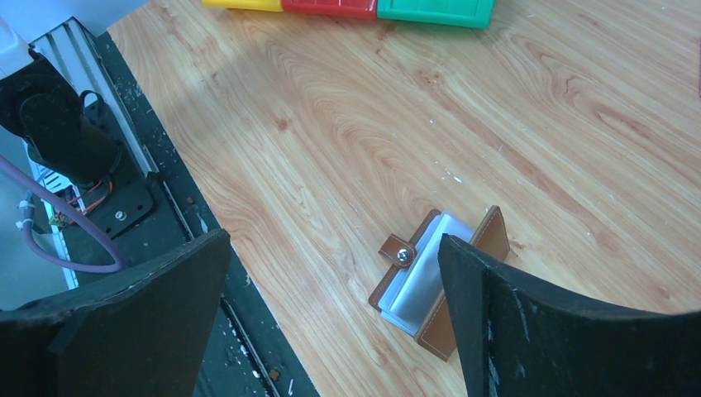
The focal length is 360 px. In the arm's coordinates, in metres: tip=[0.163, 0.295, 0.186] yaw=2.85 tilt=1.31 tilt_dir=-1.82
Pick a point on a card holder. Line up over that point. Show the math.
Card holder: at (430, 282)
Going straight down, the gripper lands at: (377, 298)
Gap right in the image ≈ 0.045 m
Gap up in the image ≈ 0.009 m
Image right, in the arm's axes = (cos(yaw), sin(yaw)) = (cos(2.85), sin(2.85)) = (-0.958, 0.287)
Image up, in the arm's axes = (-sin(yaw), cos(yaw)) = (-0.287, -0.958)
Move = gap right · image right + gap up · image up = 0.045 · (-0.958, 0.287) + 0.009 · (-0.287, -0.958) = (-0.046, 0.004) m
New position = tip + move = (0.163, 0.295) + (-0.046, 0.004) = (0.117, 0.299) m
Length of the move = √((-0.046)² + 0.004²) = 0.046 m
Already lined up (within 0.02 m)? 0.046 ≥ 0.02, so no
